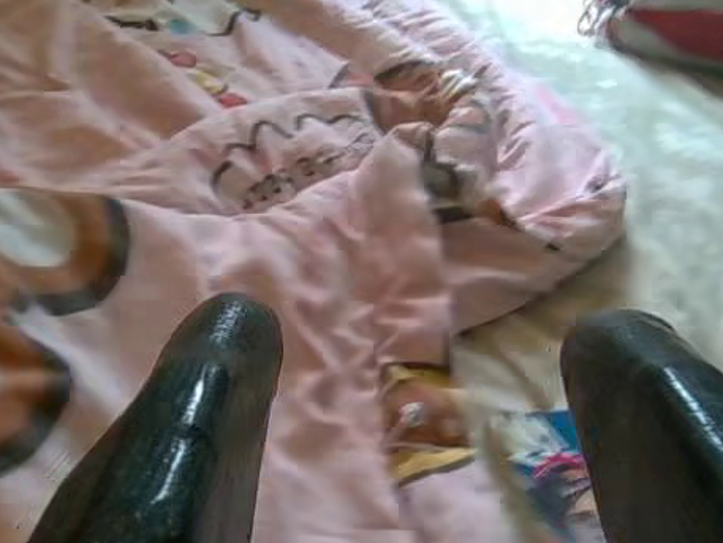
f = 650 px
Question: Does the camera see the spot at pixel (x=288, y=276) from a shorter distance than the spot at pixel (x=472, y=227)? Write 1 for yes and 0 for no.
Answer: 1

Question: depth of the spot at pixel (x=617, y=57)
(Unit: centimeters)
Answer: 86.8

Question: What depth would a depth sensor at the camera report for the spot at pixel (x=298, y=276)? (Unit: centimeters)
Answer: 33.4

Question: Give me the range from the camera to the spot at pixel (x=38, y=121). (Unit: centimeters)
Answer: 45.8

